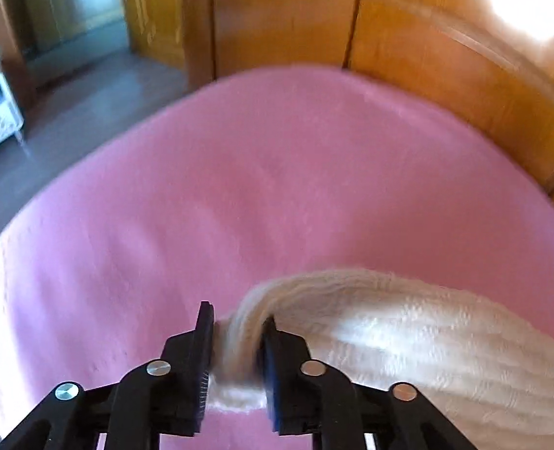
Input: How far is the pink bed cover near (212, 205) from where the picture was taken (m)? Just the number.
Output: 0.214
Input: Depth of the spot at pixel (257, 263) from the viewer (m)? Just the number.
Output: 0.196
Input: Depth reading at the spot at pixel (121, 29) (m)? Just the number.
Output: 2.022
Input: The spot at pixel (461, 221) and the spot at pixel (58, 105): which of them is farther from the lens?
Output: spot at pixel (58, 105)
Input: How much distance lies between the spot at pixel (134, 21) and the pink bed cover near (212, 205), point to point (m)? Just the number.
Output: 2.183
